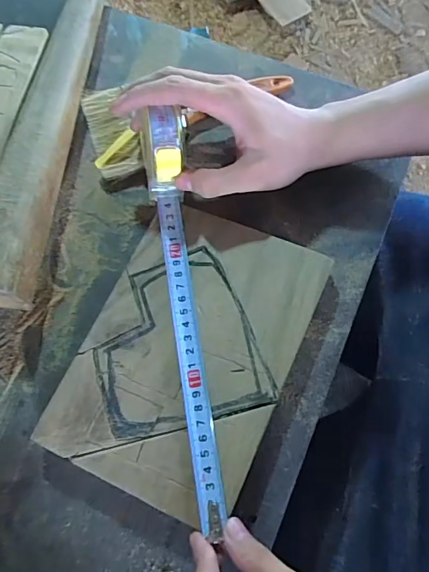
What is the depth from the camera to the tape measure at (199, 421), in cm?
31.4
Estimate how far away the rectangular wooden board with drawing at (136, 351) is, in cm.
32.6
